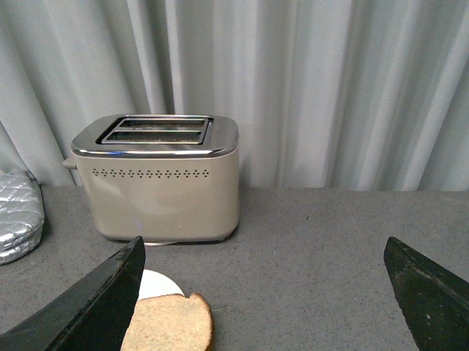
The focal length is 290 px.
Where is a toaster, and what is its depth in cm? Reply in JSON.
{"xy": [158, 173], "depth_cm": 41.6}
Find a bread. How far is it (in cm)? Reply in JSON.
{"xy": [174, 322], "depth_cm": 34.7}
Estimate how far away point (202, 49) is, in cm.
56.2
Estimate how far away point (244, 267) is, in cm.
45.6
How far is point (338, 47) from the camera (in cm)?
49.7
